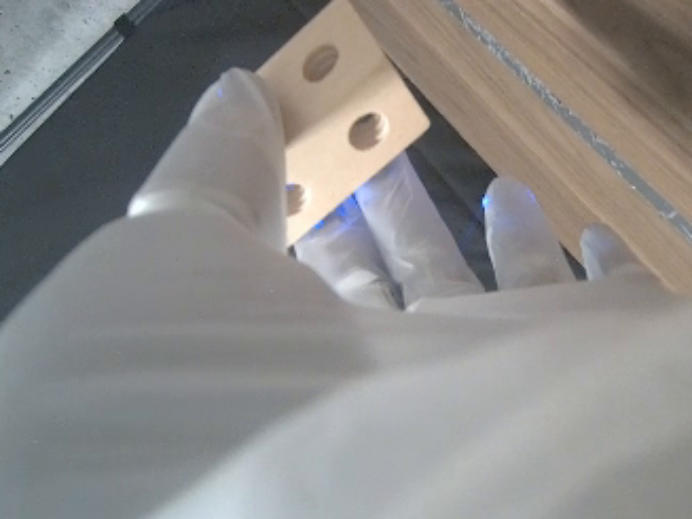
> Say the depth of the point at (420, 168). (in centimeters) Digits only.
58.4
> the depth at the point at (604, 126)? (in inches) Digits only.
9.2
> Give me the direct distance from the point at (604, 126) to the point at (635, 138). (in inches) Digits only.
0.9
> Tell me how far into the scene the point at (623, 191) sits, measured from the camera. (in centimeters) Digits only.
26.3
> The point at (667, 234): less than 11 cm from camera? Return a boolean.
False
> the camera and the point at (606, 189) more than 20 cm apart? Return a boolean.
True
